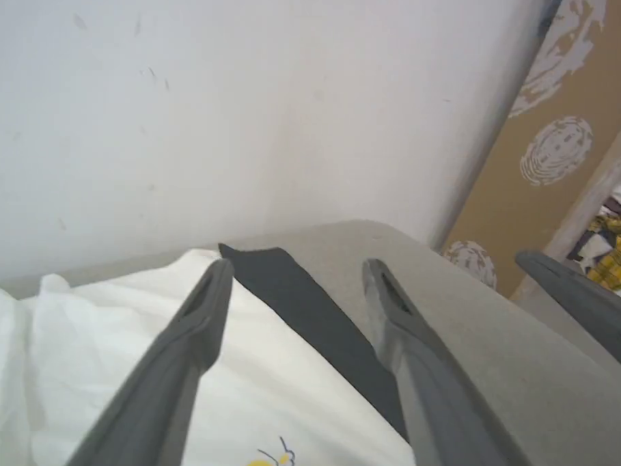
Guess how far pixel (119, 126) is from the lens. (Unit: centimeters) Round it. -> 44 cm.
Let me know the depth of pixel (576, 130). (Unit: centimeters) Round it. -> 79 cm.
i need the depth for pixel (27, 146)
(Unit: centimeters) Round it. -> 39 cm.
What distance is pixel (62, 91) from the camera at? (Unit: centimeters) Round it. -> 38 cm.
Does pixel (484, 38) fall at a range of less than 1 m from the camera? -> Yes.
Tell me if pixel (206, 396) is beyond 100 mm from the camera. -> Yes.
